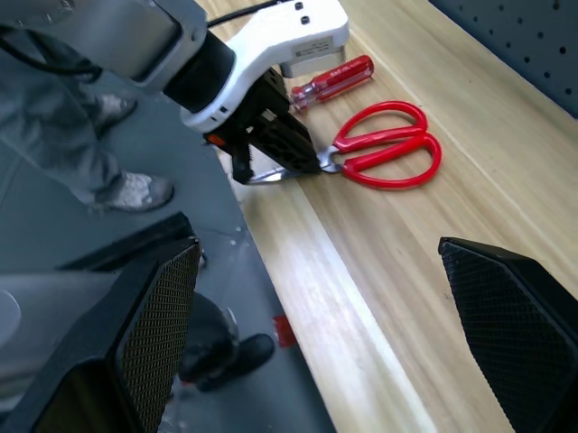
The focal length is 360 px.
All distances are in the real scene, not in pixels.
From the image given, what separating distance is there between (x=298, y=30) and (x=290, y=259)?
0.161 m

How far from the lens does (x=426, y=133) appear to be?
0.311 m

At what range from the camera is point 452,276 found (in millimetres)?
98

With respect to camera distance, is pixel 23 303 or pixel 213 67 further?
pixel 23 303

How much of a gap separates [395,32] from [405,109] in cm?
13.2

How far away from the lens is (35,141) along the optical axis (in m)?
0.825

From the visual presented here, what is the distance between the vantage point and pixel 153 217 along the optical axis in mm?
1049

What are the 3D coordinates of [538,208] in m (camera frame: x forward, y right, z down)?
(0.275, 0.199, -0.004)

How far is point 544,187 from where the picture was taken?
0.930 ft

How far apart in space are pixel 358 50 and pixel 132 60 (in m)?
0.274

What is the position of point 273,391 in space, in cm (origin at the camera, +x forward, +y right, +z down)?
(81.2, -2.4, 40.8)

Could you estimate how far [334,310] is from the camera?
0.843 ft

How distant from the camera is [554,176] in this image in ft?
0.943

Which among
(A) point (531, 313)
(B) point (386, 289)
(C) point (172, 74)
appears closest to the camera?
(A) point (531, 313)

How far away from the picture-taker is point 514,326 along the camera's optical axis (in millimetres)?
71

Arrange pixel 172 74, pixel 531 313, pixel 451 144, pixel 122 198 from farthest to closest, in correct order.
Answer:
pixel 122 198, pixel 451 144, pixel 172 74, pixel 531 313

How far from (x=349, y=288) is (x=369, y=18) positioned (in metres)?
0.333

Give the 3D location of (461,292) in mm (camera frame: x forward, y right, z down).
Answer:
(92, 47, 20)

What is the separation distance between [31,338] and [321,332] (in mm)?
232

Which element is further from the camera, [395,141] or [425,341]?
[395,141]

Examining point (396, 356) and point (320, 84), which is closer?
point (396, 356)

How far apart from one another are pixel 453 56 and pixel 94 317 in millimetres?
417

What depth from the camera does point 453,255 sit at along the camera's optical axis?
0.316 feet
